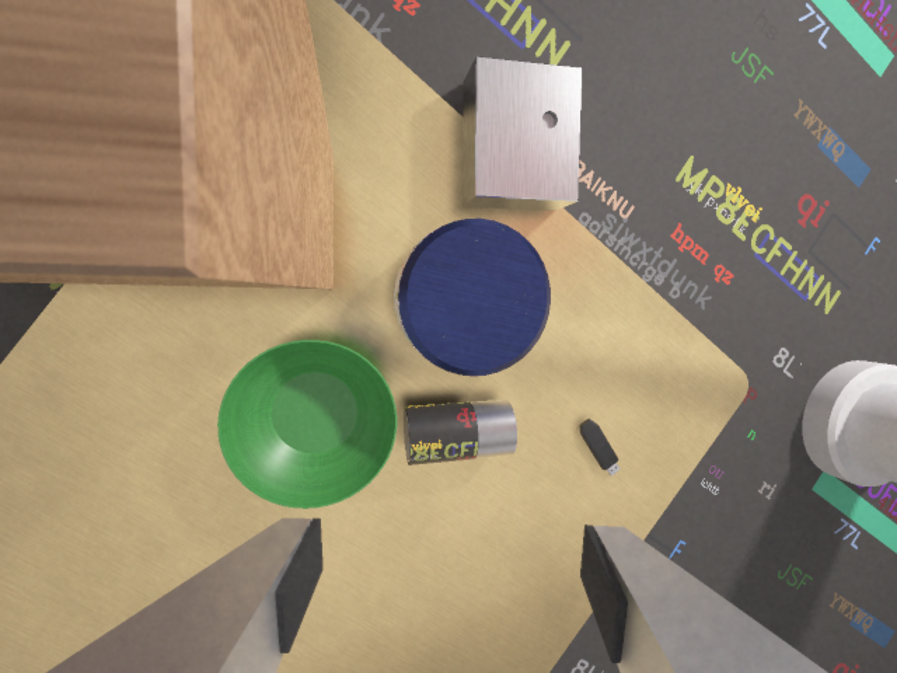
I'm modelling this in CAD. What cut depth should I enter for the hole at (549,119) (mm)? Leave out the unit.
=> 4
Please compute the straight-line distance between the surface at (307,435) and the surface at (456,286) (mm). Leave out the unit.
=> 121
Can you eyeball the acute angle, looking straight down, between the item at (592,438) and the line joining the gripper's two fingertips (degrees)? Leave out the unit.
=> 56
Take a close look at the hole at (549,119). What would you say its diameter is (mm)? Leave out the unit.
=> 9
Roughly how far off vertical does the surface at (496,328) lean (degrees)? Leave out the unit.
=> 90
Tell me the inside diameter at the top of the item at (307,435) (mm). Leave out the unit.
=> 88
